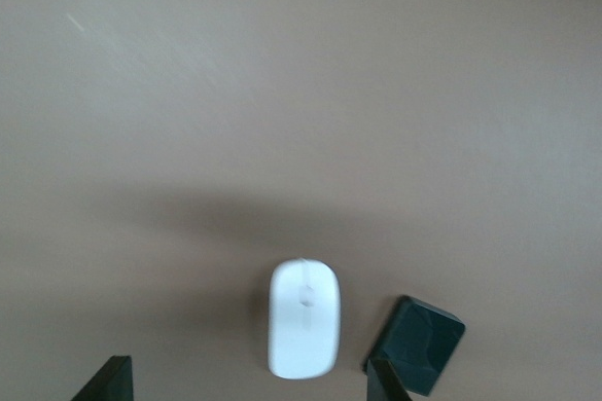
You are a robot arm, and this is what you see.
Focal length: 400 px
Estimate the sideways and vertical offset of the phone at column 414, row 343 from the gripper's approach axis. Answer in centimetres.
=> right 14.2 cm, down 7.8 cm
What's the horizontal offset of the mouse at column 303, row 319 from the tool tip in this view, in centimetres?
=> right 3.4 cm
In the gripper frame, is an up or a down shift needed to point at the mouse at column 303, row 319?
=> down
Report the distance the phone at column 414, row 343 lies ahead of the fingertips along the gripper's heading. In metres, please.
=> 0.209 m
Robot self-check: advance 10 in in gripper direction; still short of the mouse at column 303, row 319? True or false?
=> false
